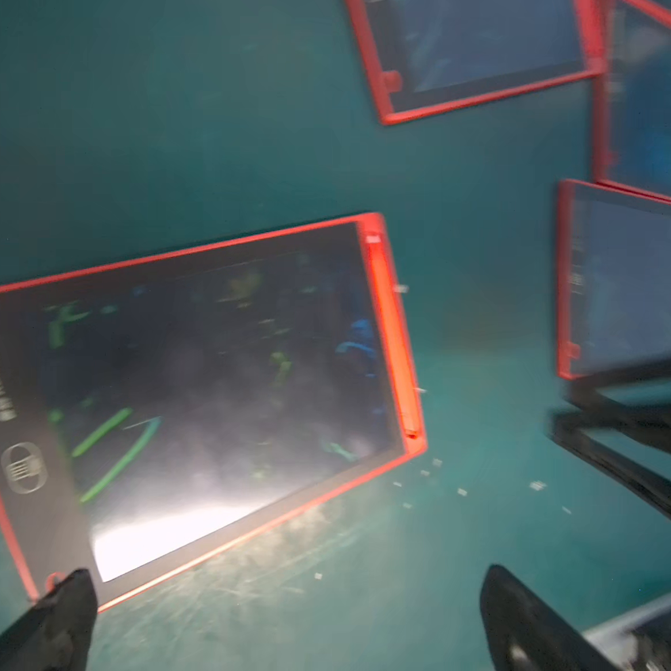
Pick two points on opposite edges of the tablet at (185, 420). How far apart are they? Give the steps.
Actual size ~ 14.2 cm
Edge pixels: (152, 256), (213, 554)
Apparent size = sqrt((213 - 152)**2 + (554 - 256)**2) = 304 px
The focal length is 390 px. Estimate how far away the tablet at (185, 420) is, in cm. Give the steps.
Distance = focal length * actual size / apparent size = 390 * 14.2 / 304 = 18.2 cm
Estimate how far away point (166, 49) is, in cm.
18.2
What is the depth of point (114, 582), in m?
0.182
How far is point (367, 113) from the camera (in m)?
0.224
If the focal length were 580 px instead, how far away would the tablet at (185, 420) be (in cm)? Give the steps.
Distance = focal length * actual size / apparent size = 580 * 14.2 / 304 = 27.1 cm
